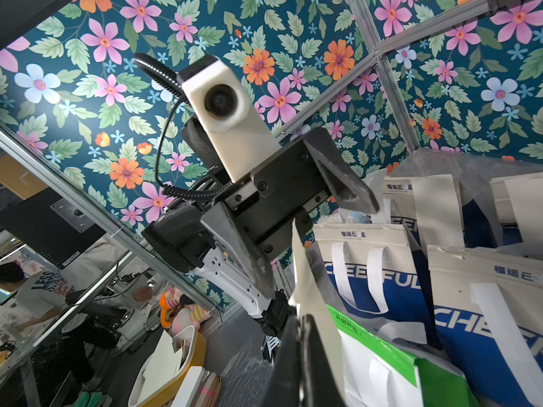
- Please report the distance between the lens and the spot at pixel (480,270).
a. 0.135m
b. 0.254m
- b. 0.254m
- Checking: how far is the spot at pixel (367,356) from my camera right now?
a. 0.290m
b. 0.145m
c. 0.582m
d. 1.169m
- a. 0.290m
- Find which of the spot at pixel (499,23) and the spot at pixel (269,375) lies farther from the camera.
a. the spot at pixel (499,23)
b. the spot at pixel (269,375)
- a. the spot at pixel (499,23)
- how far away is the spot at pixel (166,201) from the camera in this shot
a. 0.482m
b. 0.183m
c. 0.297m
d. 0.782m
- d. 0.782m
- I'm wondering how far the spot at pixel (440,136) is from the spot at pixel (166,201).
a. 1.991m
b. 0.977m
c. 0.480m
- b. 0.977m
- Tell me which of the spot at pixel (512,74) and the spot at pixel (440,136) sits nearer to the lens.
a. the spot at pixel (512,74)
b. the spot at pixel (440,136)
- a. the spot at pixel (512,74)
